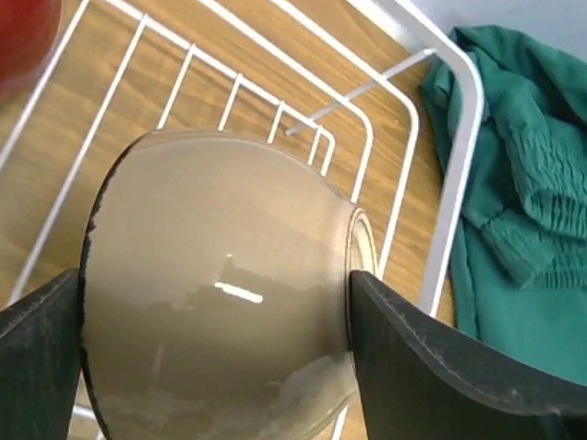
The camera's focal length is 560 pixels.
Find the depth of the surface at [90, 132]. A rough figure will do. Say it as you would aloud. twenty-eight centimetres
How long would a straight line from the surface at [159, 182] to the surface at [90, 132] be? A rough figure will do. Say it as you would aloud. sixteen centimetres
is the camera less than 31 centimetres away from the surface at [159, 182] yes
How far into the scene is the surface at [224, 136], counting from the camera? A rough figure will do. Say it as you would aloud. sixteen centimetres
Of the surface at [152, 344] and the surface at [529, 37], which one is farther from the camera? the surface at [529, 37]
How much distance separates the camera from the surface at [559, 162]? A rough figure will do. Say it as you would aloud. thirty-eight centimetres
How far is the surface at [152, 344] to the surface at [559, 162]? A rough figure will do. Say it as you would aloud. thirty-three centimetres
